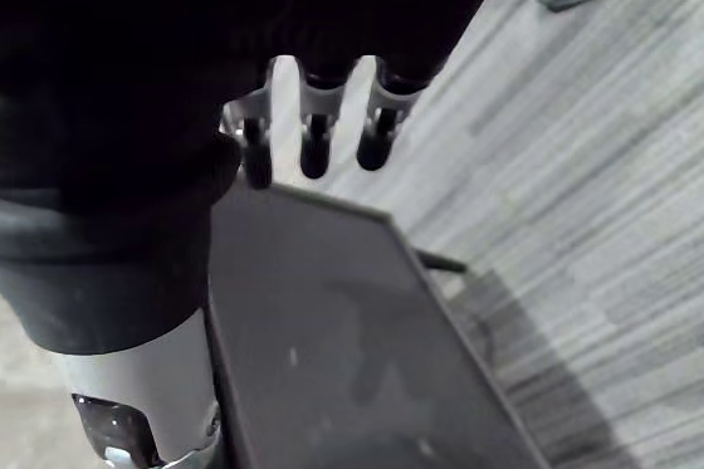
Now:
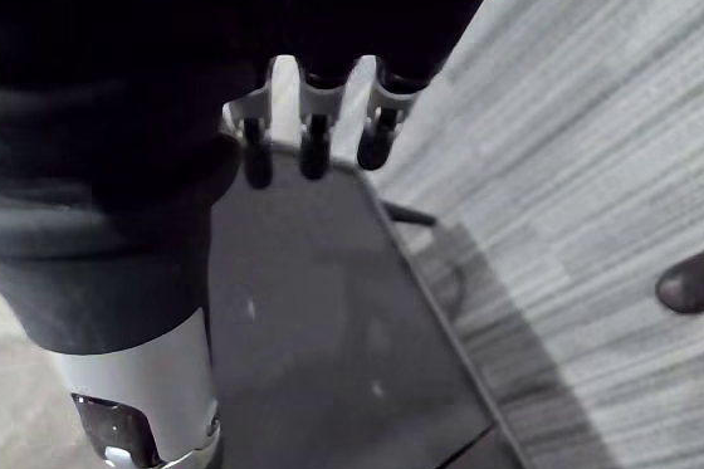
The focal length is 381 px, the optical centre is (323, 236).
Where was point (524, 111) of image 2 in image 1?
[552, 158]
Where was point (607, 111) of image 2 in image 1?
[638, 156]
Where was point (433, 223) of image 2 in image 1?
[463, 269]
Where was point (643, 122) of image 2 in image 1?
[676, 167]
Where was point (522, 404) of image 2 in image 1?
[573, 466]
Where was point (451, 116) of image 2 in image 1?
[477, 164]
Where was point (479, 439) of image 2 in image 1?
out of view
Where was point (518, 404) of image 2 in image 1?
[569, 465]
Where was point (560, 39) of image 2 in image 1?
[582, 90]
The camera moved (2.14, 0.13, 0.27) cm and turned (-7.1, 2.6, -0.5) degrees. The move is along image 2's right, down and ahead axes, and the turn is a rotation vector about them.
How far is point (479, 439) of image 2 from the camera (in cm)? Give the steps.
Match in image 1: out of view, so can't triangulate
Depth by eye: about 40.5 cm
